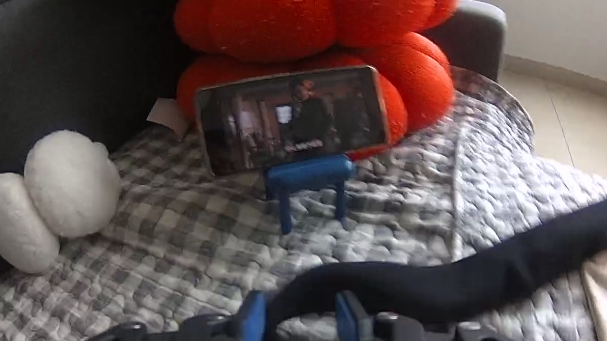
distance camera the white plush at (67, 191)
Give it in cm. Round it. About 30 cm.
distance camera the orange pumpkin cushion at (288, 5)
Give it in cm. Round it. About 32 cm.
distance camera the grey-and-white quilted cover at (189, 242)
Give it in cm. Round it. About 33 cm.
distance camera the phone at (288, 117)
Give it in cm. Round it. About 31 cm.
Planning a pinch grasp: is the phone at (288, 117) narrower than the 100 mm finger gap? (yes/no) Yes.
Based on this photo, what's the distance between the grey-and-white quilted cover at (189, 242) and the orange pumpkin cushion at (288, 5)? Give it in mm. About 238 mm.
